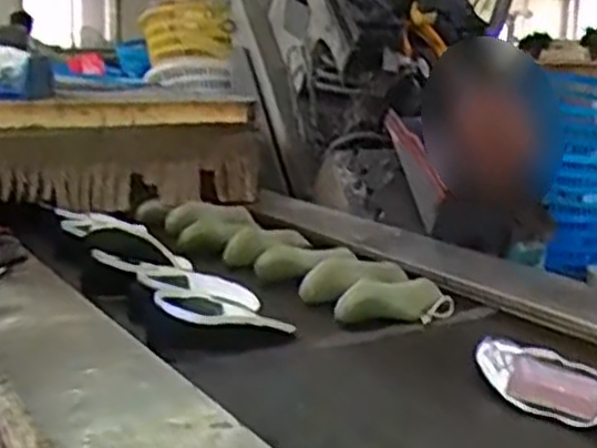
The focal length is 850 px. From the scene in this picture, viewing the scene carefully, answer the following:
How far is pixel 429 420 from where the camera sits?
1.109m

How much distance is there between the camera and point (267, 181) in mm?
2736

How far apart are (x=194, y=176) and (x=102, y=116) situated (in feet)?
1.098

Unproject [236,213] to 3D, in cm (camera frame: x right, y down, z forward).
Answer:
(-16.8, -2.9, 230.8)

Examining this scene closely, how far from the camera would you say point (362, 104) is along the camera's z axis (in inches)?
115.17

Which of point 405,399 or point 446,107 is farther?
point 446,107

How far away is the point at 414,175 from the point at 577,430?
142.9 centimetres

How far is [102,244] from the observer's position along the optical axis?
1.905m

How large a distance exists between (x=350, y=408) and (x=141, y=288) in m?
0.512

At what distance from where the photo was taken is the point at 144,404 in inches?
41.68

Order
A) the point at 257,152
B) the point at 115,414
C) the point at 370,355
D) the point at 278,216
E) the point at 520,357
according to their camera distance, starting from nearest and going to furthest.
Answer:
the point at 115,414
the point at 520,357
the point at 370,355
the point at 278,216
the point at 257,152

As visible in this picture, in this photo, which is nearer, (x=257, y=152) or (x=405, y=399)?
(x=405, y=399)

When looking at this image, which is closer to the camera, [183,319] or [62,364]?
[62,364]

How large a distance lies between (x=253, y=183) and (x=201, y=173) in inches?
8.61

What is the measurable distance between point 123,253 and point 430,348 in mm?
790

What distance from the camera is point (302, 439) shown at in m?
1.130

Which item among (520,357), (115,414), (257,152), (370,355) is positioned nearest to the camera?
(115,414)

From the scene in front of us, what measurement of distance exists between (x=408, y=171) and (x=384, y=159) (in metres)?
0.337

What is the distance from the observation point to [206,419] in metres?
1.000

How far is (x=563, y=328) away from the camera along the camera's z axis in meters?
1.489

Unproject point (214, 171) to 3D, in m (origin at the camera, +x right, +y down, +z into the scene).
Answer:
(-0.256, -0.160, 2.583)

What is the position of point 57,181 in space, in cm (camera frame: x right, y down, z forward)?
(-65.4, -11.6, 230.3)

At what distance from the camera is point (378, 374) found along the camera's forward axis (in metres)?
1.314
